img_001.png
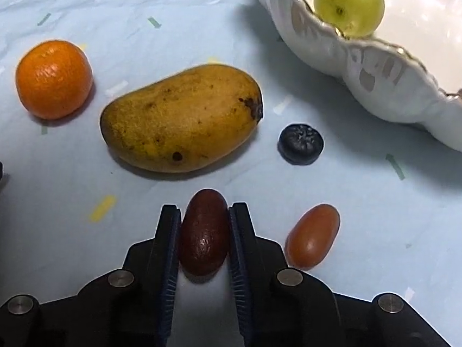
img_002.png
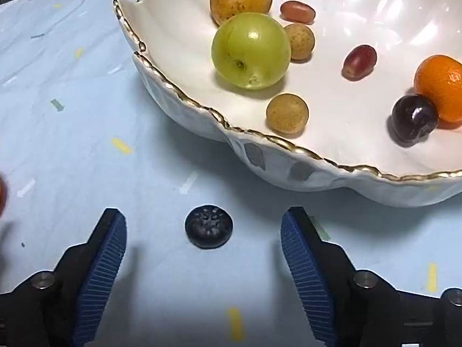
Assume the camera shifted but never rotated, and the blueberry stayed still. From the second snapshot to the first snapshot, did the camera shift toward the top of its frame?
no
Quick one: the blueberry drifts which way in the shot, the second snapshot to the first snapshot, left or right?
right
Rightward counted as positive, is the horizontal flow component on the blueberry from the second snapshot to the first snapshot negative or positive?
positive
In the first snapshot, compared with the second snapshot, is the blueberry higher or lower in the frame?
higher
